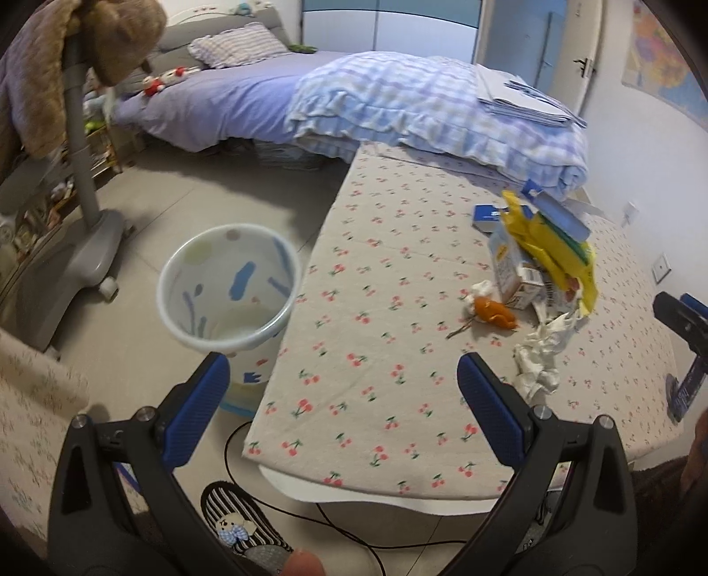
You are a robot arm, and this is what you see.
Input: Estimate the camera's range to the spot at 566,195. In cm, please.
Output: Roughly 40.3 cm.
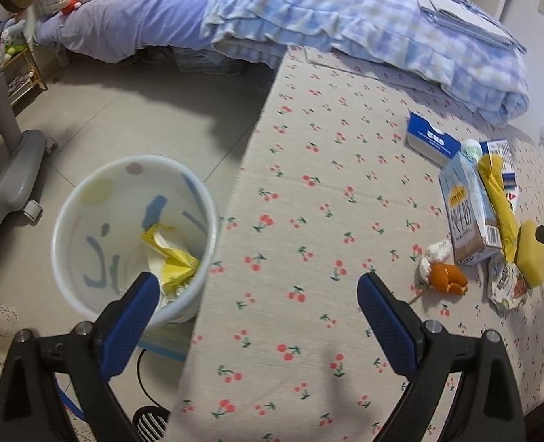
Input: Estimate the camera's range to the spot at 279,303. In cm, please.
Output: Roughly 18.3 cm.
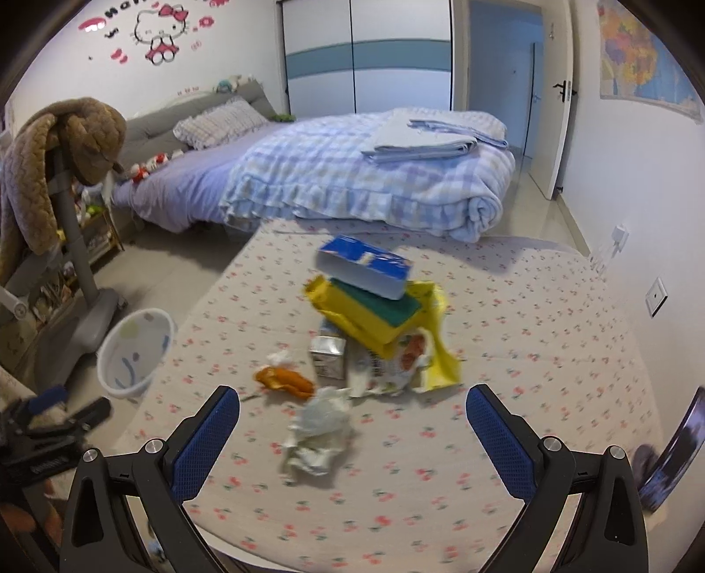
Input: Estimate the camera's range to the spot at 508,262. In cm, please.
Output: Roughly 45.3 cm.
